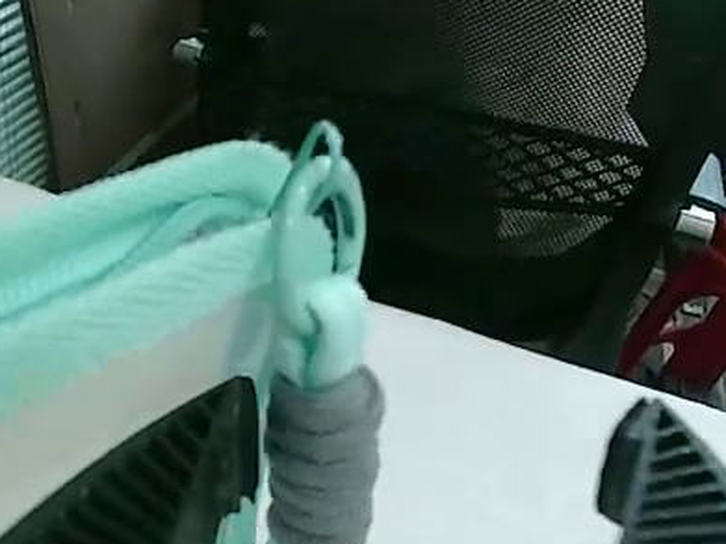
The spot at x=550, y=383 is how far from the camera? around 0.399 meters
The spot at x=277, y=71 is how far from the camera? around 0.721 meters
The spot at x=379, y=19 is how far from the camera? around 0.672 meters
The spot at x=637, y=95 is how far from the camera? around 0.682 meters
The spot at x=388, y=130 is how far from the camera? around 0.727 meters
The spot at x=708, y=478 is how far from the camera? around 0.103 meters
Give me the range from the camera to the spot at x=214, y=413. around 0.119 meters
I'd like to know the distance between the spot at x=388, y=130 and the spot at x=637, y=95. around 0.199 meters
